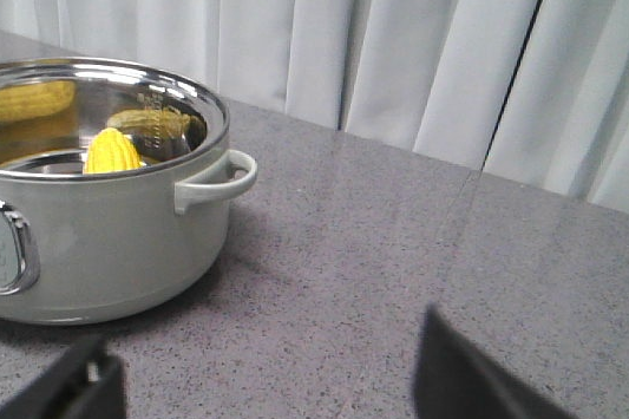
Input: Should a centred tool travel towards or away from the left side of the frame to grab the pot at (31, 239)?
[A] towards
[B] away from
Output: [A]
Input: After a quarter turn to the right, which edge would the pot at (31, 239) be closer to, the bottom or top?
[A] top
[B] bottom
Output: [A]
